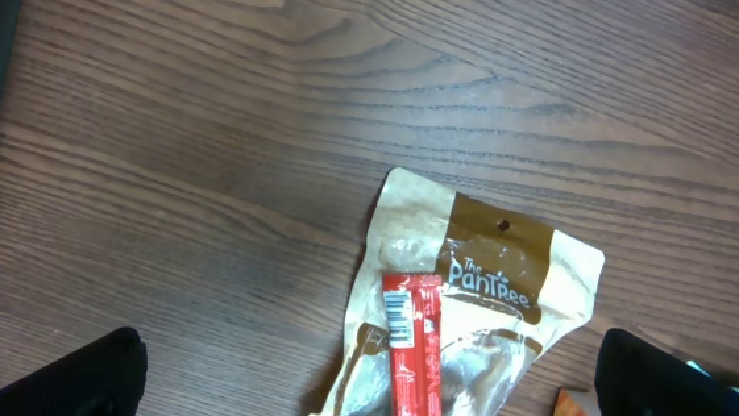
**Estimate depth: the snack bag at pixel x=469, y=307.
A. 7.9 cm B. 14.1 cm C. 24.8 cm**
C

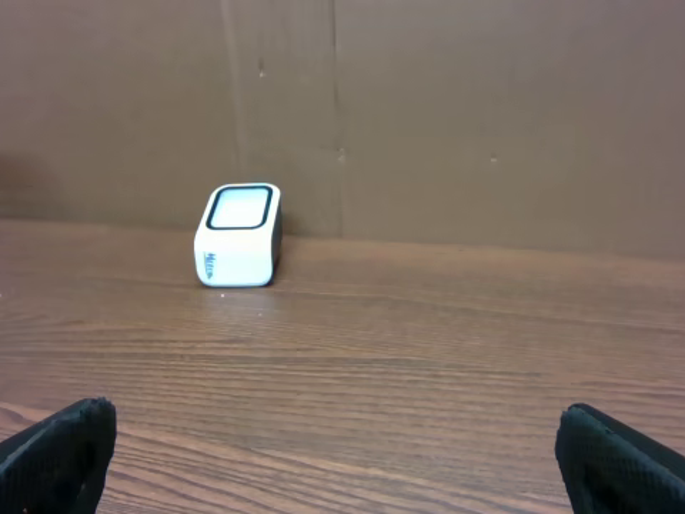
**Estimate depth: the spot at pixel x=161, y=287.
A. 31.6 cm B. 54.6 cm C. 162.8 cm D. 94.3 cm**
B

